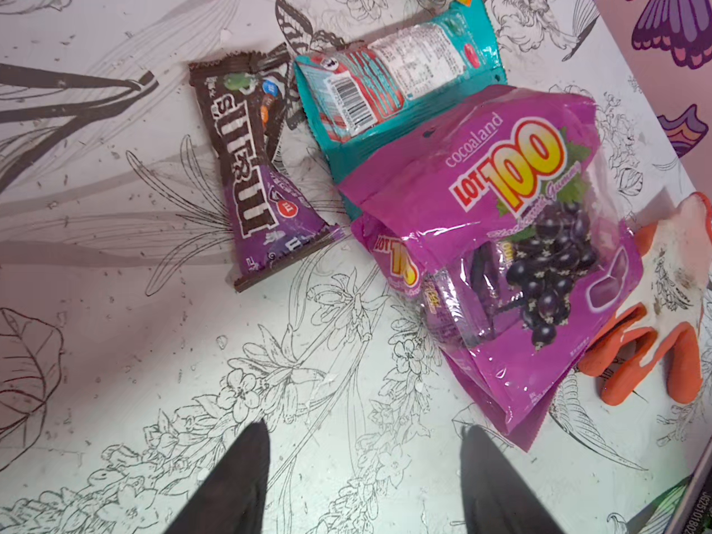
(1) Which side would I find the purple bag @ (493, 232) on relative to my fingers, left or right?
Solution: right
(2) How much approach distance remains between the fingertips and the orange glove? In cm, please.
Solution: 18.3 centimetres
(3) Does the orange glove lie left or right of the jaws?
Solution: right
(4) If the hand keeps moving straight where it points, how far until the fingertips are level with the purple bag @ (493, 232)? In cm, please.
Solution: 9.8 centimetres
